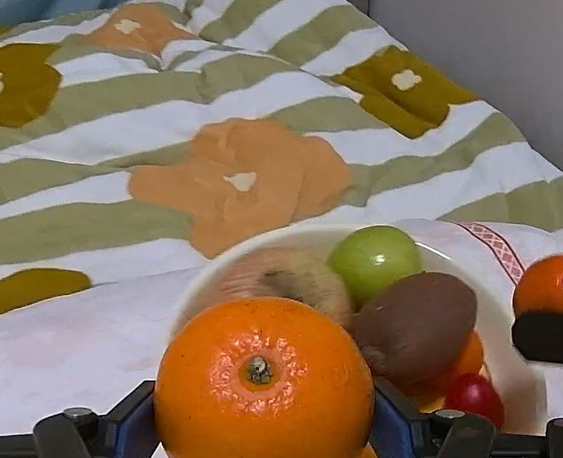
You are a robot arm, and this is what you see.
Query: Figure out whether the spot at pixel (444, 161) or the spot at pixel (561, 353) is nearer the camera.
A. the spot at pixel (561, 353)
B. the spot at pixel (444, 161)
Result: A. the spot at pixel (561, 353)
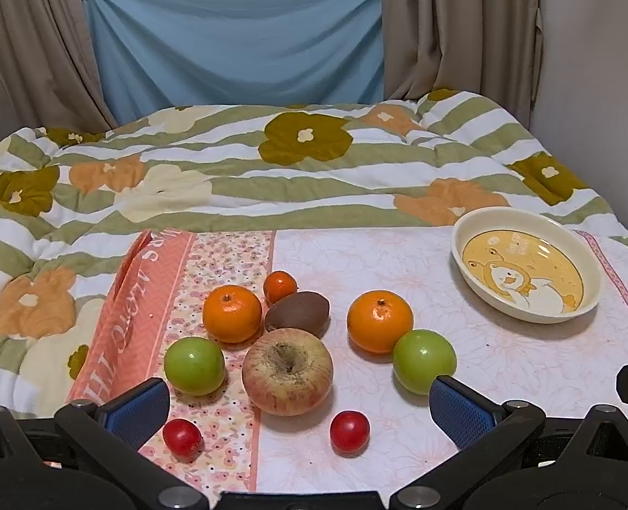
Query: Figure out whether the spot at pixel (546, 112) or the spot at pixel (356, 88) is nearer the camera.
A. the spot at pixel (356, 88)
B. the spot at pixel (546, 112)
Result: B. the spot at pixel (546, 112)
